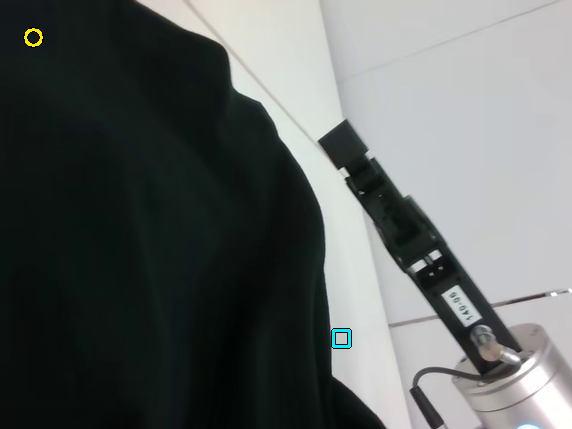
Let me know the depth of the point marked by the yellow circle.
8.0 inches
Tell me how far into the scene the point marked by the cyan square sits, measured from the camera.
19.4 inches
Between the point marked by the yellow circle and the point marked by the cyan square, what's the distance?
14.5 inches
